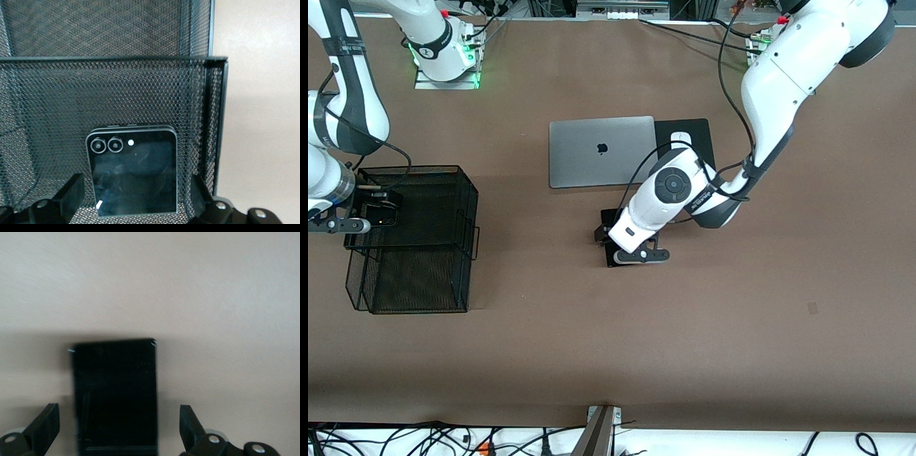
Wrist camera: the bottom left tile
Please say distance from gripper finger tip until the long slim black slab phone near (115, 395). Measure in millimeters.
11 millimeters.
